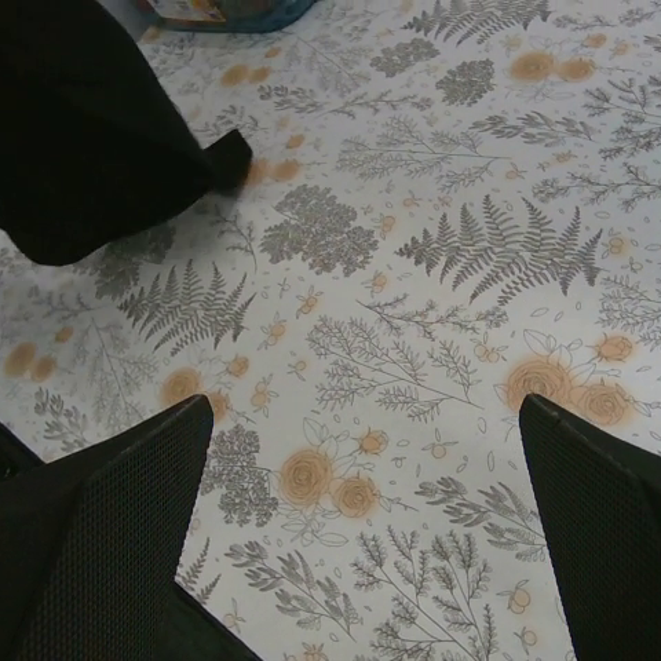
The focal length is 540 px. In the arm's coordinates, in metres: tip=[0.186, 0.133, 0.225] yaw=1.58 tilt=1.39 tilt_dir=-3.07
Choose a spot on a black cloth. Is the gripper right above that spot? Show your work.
Black cloth: at (70, 161)
Where the gripper would land: (489, 532)
Offset right in the picture ≈ -0.293 m
Offset up in the picture ≈ 0.286 m
Picture right, in the arm's axes = (cos(yaw), sin(yaw)) = (cos(1.58), sin(1.58)) = (-0.009, 1.000)
Picture up, in the arm's axes = (-sin(yaw), cos(yaw)) = (-1.000, -0.009)
Move = offset right × picture right + offset up × picture up = -0.293 × (-0.009, 1.000) + 0.286 × (-1.000, -0.009) = (-0.283, -0.296) m
Goal = tip + move = (0.186, 0.133) + (-0.283, -0.296) = (-0.097, -0.163) m
Length of the move = √((-0.283)² + (-0.296)²) = 0.410 m
Lined up (within 0.02 m)? 0.410 ≥ 0.02, so no
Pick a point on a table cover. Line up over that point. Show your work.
Table cover: at (508, 198)
Where the gripper would land: (489, 532)
Offset right in the picture ≈ 0.042 m
Offset up in the picture ≈ 0.253 m
Picture right, in the arm's axes = (cos(yaw), sin(yaw)) = (cos(1.58), sin(1.58)) = (-0.009, 1.000)
Picture up, in the arm's axes = (-sin(yaw), cos(yaw)) = (-1.000, -0.009)
Move = offset right × picture right + offset up × picture up = 0.042 × (-0.009, 1.000) + 0.253 × (-1.000, -0.009) = (-0.253, 0.040) m
Goal = tip + move = (0.186, 0.133) + (-0.253, 0.040) = (-0.067, 0.173) m
Length of the move = √((-0.253)² + 0.040²) = 0.256 m
Lined up before moving (within 0.02 m)? 0.256 ≥ 0.02, so no
